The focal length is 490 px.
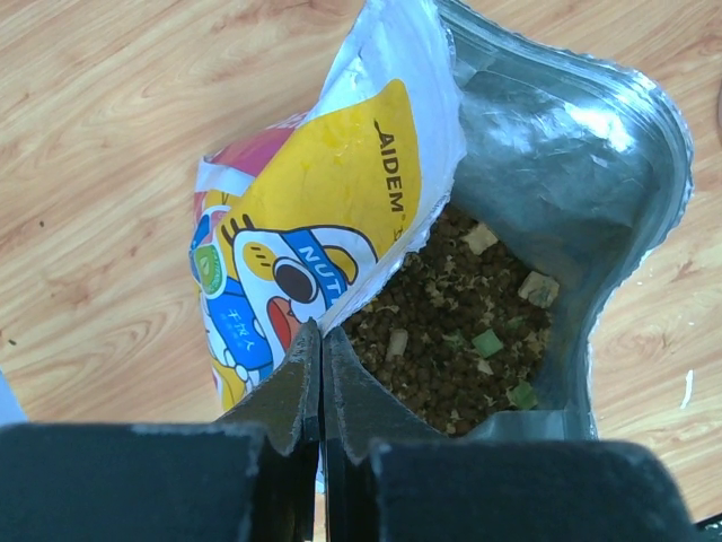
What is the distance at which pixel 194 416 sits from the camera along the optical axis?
0.443m

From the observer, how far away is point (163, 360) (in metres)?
0.440

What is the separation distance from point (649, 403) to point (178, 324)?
16.49 inches

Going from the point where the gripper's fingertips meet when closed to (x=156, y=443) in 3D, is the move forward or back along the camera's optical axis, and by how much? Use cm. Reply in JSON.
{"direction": "back", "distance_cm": 11.6}

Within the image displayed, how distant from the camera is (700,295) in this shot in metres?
0.424

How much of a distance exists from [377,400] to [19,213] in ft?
1.569

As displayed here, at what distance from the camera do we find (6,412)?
0.446 metres

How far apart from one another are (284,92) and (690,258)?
0.369 metres

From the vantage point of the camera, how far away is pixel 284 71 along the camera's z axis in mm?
418

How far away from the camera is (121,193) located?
0.430 m

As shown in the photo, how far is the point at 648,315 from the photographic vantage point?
42.6cm

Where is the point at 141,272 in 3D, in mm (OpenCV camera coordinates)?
(-202, 2, 434)

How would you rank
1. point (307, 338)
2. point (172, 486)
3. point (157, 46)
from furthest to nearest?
point (157, 46), point (307, 338), point (172, 486)

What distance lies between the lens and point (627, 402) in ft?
1.416

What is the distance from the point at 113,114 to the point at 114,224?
0.099 meters

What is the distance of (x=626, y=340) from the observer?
1.404 ft

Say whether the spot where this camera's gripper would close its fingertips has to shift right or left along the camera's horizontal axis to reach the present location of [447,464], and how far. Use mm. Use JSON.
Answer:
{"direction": "right", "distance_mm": 18}

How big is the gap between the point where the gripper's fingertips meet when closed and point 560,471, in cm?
11.8

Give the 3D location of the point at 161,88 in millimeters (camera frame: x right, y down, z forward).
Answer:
(-178, -162, 422)

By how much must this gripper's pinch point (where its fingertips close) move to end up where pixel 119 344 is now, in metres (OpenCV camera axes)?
(-0.215, 0.050, 0.291)

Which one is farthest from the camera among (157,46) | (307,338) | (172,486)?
(157,46)

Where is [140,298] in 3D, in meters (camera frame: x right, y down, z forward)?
(-0.204, 0.026, 0.436)

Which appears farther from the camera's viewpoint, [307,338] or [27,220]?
[27,220]

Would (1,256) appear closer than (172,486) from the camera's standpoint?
No

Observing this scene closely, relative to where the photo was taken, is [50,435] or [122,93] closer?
[50,435]

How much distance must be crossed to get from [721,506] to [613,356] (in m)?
0.160

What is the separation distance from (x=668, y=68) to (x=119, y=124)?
468 mm
